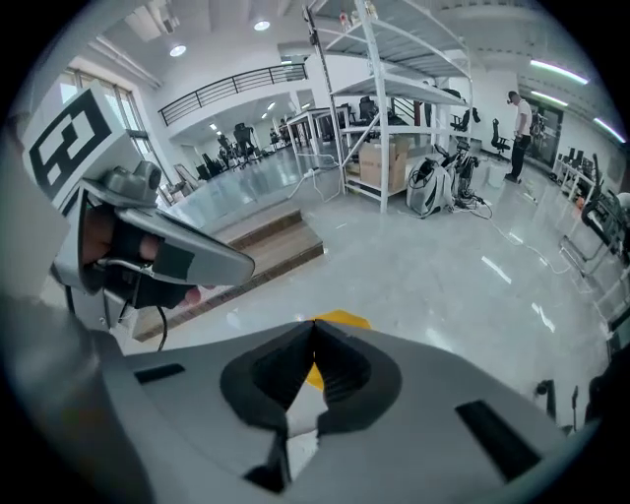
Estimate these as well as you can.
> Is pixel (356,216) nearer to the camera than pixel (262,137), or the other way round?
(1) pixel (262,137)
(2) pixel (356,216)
(2) pixel (356,216)
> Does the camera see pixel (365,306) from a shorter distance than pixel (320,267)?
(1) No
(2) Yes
(2) Yes
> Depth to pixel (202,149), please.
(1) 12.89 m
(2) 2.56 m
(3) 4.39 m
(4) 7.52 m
(3) 4.39 m
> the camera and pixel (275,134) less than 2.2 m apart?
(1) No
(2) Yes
(1) No
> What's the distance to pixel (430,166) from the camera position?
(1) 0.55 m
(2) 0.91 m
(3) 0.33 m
(2) 0.91 m
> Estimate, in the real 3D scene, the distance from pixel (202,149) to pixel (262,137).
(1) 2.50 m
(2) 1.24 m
(1) 2.50 m
